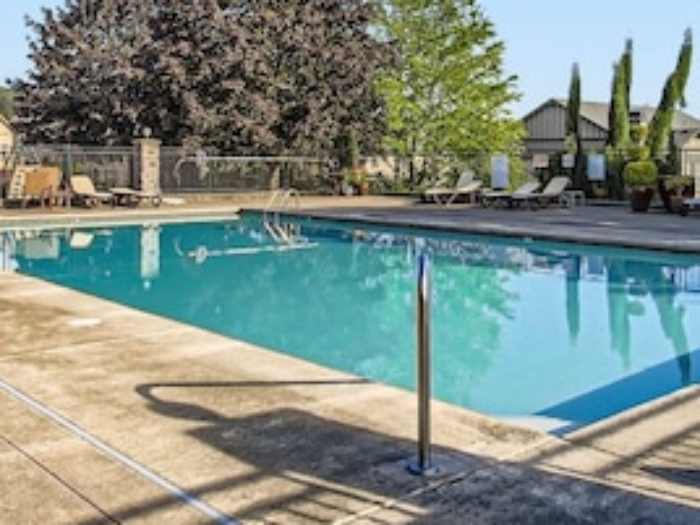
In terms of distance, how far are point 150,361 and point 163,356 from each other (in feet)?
0.43

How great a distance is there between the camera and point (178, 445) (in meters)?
3.74

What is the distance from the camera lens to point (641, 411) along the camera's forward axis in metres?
4.06

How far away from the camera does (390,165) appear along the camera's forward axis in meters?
28.4

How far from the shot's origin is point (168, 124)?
948 inches

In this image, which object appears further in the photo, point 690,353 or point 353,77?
point 353,77

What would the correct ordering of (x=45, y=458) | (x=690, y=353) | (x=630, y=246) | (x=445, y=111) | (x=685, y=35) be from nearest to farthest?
(x=45, y=458)
(x=690, y=353)
(x=630, y=246)
(x=685, y=35)
(x=445, y=111)

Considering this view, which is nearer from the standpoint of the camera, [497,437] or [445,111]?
[497,437]

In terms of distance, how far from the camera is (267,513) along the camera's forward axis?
304 cm

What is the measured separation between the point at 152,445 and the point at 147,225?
13858mm

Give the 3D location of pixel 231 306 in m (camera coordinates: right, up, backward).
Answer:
(-1.34, -0.46, -9.70)

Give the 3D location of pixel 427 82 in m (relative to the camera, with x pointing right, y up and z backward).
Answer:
(2.59, 6.06, -26.64)

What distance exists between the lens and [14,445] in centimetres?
378

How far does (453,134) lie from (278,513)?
24398 millimetres

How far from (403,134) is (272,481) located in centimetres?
2427

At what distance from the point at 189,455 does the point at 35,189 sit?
1637 cm

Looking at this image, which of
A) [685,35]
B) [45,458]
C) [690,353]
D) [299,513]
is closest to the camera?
[299,513]

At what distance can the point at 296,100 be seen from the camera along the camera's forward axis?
2336cm

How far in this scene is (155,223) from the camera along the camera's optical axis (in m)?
17.4

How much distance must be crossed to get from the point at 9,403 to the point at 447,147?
77.1 feet

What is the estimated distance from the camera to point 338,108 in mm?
23553

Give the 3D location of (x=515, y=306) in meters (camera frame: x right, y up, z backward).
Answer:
(1.92, -0.48, -9.47)

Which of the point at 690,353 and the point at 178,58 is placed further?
the point at 178,58
